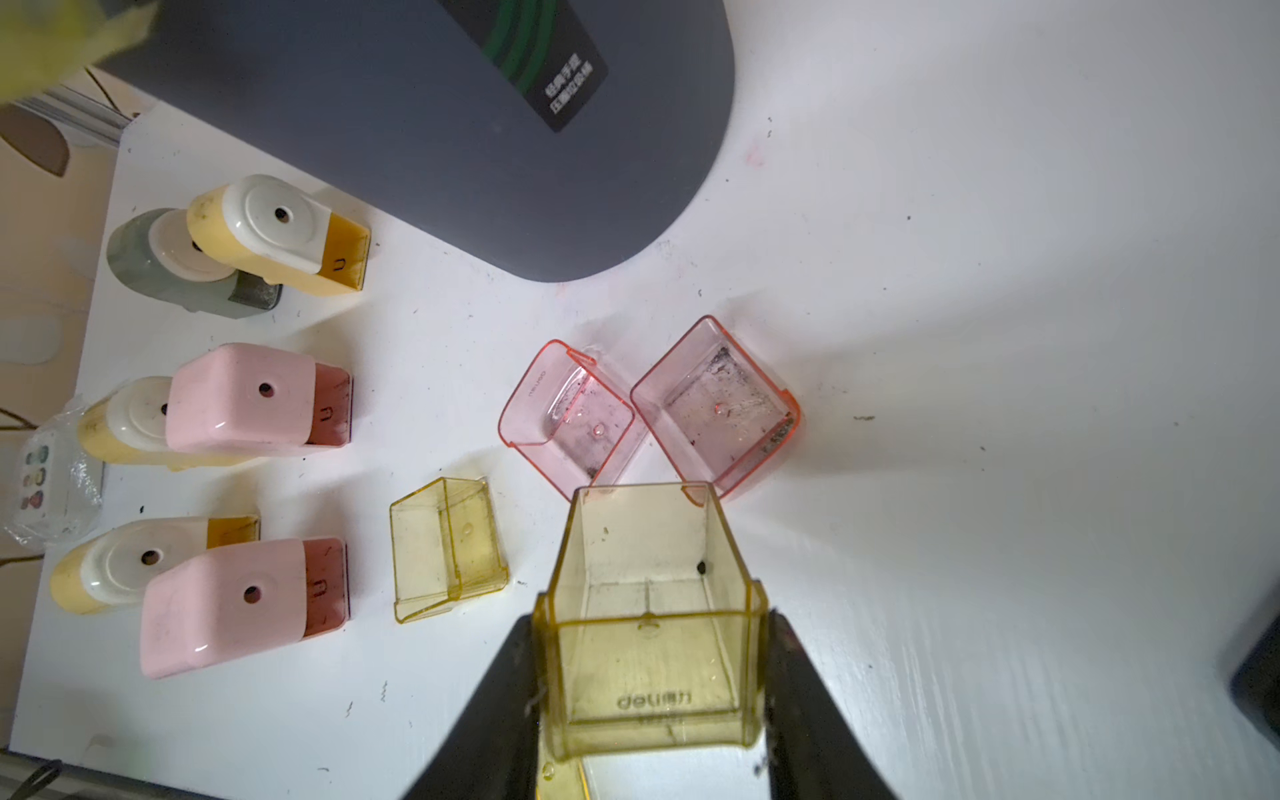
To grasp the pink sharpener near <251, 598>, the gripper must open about 5.5 cm.
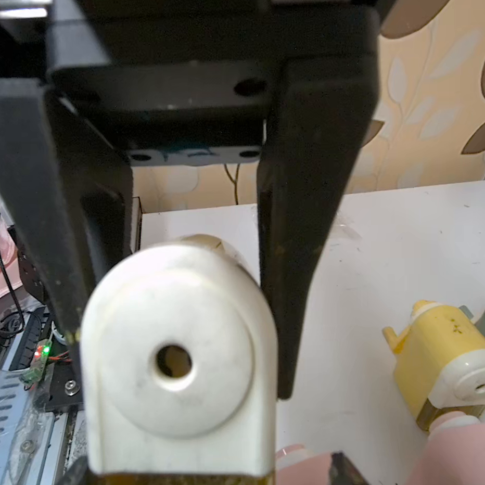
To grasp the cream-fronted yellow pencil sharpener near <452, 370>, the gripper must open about 8.3 cm.
